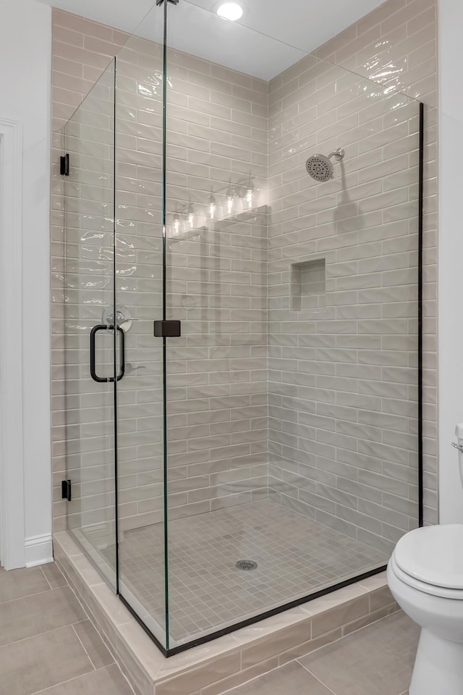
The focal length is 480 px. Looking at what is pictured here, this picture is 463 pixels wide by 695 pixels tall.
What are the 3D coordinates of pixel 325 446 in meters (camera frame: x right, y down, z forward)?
(0.41, 0.43, 2.10)

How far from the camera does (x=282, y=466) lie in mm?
2000

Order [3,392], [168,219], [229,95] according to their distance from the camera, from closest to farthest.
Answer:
1. [168,219]
2. [229,95]
3. [3,392]

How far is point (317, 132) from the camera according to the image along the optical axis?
6.54 ft

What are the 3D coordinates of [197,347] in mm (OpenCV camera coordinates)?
(-119, -1, 1654)

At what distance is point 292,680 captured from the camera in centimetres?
149

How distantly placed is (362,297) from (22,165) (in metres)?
1.68

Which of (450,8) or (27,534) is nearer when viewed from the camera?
(450,8)

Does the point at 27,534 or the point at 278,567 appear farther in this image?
the point at 27,534

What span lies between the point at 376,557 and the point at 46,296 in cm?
191

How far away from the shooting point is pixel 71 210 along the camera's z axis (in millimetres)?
2312

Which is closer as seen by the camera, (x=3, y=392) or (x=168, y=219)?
(x=168, y=219)

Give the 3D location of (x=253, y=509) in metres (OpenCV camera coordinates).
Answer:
(0.09, 0.65, 1.92)

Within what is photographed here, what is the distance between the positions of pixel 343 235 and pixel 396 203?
27 cm

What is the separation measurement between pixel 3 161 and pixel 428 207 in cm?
193

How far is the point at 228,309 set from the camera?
180cm

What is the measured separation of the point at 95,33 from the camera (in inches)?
95.3

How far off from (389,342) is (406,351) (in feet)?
0.29

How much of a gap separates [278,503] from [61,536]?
43.4 inches

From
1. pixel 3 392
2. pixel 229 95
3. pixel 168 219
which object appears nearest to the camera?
pixel 168 219

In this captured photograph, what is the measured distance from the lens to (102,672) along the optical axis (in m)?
1.54

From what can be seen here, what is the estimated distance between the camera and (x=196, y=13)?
1.61 m

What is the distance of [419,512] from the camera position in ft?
6.82
